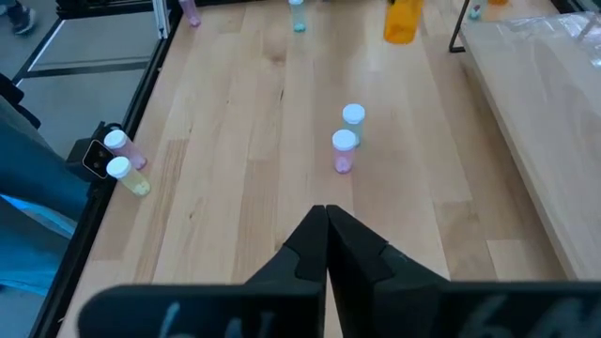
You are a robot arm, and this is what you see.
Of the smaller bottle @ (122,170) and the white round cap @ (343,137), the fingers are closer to the white round cap.
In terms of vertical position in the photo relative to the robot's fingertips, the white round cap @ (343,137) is further up.
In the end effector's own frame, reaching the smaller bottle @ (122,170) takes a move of 22.6 cm to the left, 7.9 cm down and 24.3 cm forward.
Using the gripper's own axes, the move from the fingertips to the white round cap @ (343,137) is 3.9 cm to the right, 3.8 cm down and 24.6 cm forward.
